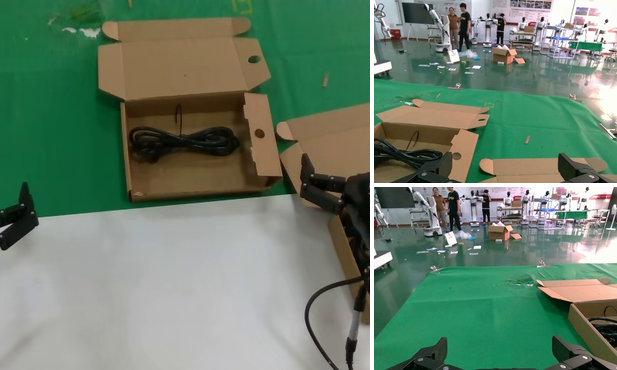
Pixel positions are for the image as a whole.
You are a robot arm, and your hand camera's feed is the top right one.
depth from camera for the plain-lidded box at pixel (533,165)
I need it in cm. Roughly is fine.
36

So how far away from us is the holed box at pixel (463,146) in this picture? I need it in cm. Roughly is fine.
34

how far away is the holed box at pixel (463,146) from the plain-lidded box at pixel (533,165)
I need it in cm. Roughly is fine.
18

